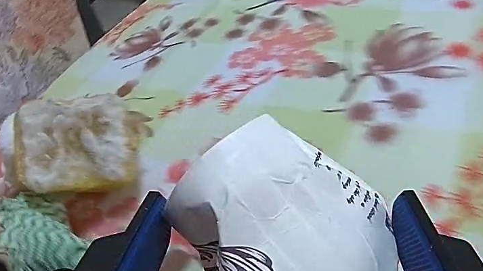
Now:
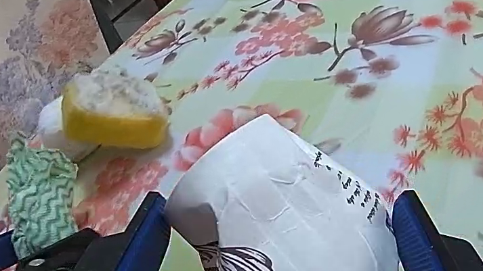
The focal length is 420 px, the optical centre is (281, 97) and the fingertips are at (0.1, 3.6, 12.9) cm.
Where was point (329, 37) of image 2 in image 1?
[340, 57]
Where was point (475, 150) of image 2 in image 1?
out of view
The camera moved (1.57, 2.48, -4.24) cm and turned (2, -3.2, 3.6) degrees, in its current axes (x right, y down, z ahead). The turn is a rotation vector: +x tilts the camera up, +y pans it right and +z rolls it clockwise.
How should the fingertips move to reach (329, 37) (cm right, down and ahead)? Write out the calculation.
Match in image 1: (340, 57)
Lens distortion: small
Without the rotation = (340, 57) rotated by (-2, 3.2, -3.6) degrees = (362, 67)
Disparity in x = 362 − 329 = 33 px
Pixels from centre = 362 − 281 = 81 px
Depth = (focal length × move right − pixels from centre × move ahead) / disparity = (420 × 1.57 − 81 × (-4.24)) / 33 = (659.4 − (-343.44)) / 33 = 1002.84 / 33 = 30.4 cm
Right of the camera = (x − centre x) × depth / focal length = (329 − 281) × 30.4 / 420 = 3.5 cm
Down from the camera = (y − centre y) × depth / focal length = (37 − 97) × 30.4 / 420 = -4.3 cm
From the fingertips = (right, down, depth) − fingertips = (3.5, -4.3, 30.4) − (0.1, 3.6, 12.9) = (3.4, -7.9, 17.5) cm
Would the fingertips close on that exact spot? no
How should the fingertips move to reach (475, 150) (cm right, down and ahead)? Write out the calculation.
Match in image 1: out of view, so can't triangulate
Depth ≈ 18.3 cm
Right of the camera ≈ 9.2 cm
Down from the camera ≈ 2.5 cm
From the fingertips = (right, down, depth) − fingertips = (9.2, 2.5, 18.3) − (0.1, 3.6, 12.9) = (9.1, -1.1, 5.4) cm
Would the fingertips close on that exact spot? no
